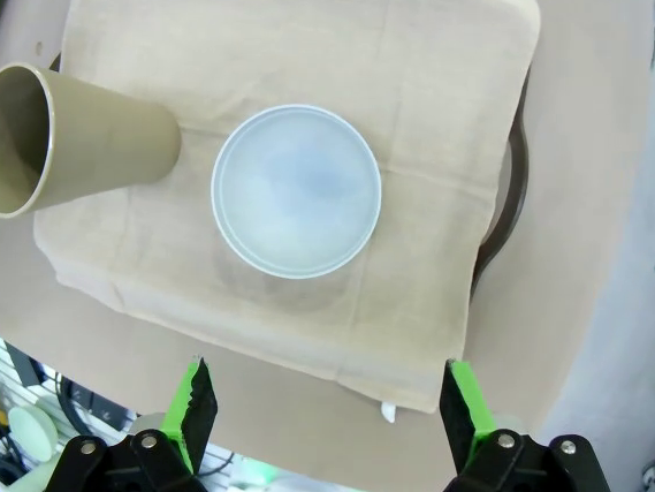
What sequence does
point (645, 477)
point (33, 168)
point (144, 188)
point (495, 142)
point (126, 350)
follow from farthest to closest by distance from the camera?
point (645, 477)
point (126, 350)
point (144, 188)
point (495, 142)
point (33, 168)

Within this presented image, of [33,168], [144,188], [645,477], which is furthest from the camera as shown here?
[645,477]

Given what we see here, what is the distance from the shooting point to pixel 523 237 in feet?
1.005

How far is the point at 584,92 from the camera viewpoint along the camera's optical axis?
277 millimetres

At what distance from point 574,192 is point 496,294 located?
10.5cm

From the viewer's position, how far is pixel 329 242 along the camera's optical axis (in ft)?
0.982

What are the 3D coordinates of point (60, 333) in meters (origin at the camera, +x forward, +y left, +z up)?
(0.389, 0.295, -0.096)

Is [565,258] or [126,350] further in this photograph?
[126,350]

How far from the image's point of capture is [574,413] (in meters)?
1.255

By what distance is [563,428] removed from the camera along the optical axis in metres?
1.271

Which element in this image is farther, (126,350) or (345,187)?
(126,350)

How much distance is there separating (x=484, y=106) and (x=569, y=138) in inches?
3.05

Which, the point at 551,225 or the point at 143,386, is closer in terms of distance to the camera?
the point at 551,225

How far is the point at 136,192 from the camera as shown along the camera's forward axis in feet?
1.116

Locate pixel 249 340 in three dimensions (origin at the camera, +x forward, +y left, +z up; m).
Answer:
(0.354, 0.068, -0.082)

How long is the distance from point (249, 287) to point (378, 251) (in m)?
0.108

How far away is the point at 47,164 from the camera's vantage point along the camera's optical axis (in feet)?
0.558

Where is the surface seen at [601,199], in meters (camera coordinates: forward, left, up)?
(0.290, -0.225, 0.038)

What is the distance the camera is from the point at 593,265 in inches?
11.84

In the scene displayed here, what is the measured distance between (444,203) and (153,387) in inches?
12.78

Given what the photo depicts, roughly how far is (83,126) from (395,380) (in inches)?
11.81

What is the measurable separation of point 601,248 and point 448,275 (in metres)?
0.139

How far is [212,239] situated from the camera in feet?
1.110
